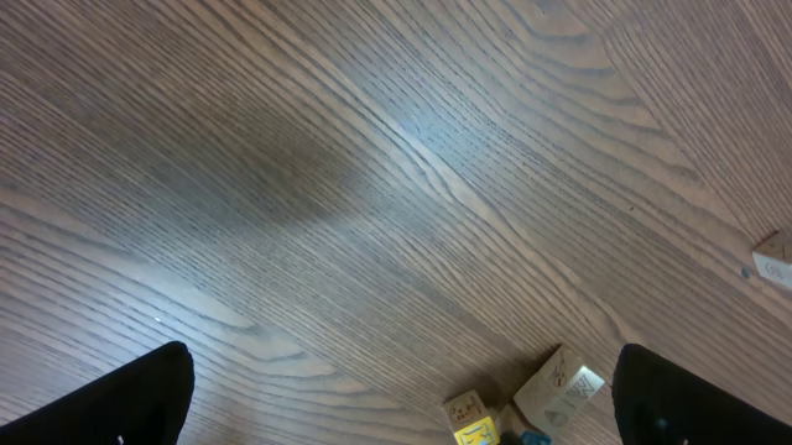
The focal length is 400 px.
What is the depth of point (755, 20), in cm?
27.7
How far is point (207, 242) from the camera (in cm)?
24.6
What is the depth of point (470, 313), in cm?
29.9
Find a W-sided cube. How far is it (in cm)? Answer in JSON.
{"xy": [564, 383], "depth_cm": 30.1}
